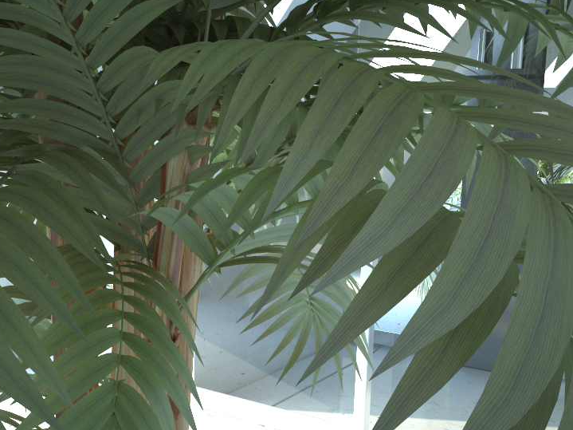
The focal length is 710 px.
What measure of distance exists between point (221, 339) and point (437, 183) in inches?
74.1

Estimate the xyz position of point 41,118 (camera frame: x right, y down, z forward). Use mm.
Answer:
(-185, -73, 535)

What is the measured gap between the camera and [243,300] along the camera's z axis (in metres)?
1.98

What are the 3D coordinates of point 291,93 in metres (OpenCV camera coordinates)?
(0.00, -0.04, 0.24)

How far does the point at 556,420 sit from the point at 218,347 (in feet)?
3.04

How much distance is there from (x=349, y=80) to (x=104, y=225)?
1.06ft

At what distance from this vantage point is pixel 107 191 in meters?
0.51

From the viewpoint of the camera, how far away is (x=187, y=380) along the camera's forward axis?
1.42 ft

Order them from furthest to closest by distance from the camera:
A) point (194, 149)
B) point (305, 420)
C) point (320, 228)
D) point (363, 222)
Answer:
1. point (305, 420)
2. point (194, 149)
3. point (320, 228)
4. point (363, 222)

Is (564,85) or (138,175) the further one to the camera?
(564,85)

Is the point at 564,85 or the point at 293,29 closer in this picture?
the point at 293,29

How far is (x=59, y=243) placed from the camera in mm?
548

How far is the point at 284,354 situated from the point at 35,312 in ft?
4.99

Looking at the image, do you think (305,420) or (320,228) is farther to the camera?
(305,420)

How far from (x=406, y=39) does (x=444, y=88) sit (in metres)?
1.50

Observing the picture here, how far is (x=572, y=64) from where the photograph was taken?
1507 mm

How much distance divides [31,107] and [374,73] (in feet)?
0.95

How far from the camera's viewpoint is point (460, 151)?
0.21 m

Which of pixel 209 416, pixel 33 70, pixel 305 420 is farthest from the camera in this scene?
pixel 209 416

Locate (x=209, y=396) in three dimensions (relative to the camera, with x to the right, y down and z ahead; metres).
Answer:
(-0.22, 0.53, 2.06)

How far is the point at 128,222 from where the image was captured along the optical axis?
0.52m

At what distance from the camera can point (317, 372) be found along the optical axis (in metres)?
0.85

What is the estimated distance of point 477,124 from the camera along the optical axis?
0.51 metres
